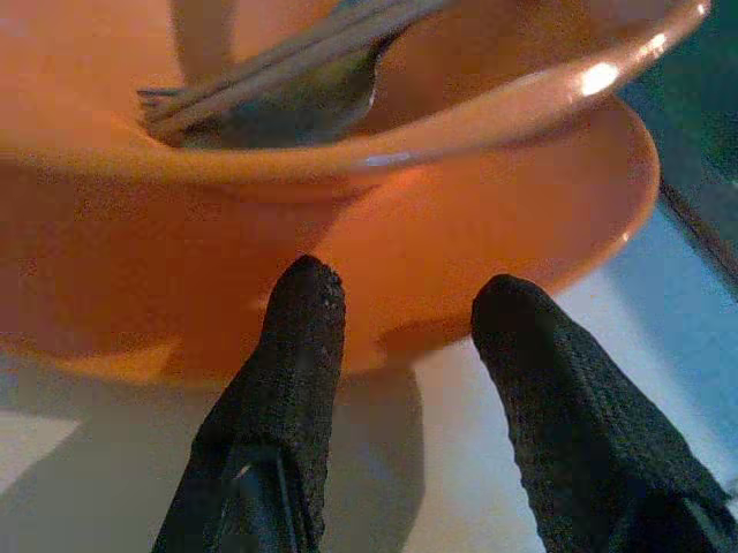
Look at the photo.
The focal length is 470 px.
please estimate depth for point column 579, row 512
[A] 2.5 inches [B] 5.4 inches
[A] 2.5 inches

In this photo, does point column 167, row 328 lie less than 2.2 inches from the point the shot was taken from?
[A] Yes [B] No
[B] No

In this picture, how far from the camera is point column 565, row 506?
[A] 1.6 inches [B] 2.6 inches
[B] 2.6 inches

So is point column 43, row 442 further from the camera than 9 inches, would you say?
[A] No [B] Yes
[A] No

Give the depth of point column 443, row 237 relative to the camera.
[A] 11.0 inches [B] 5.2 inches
[B] 5.2 inches

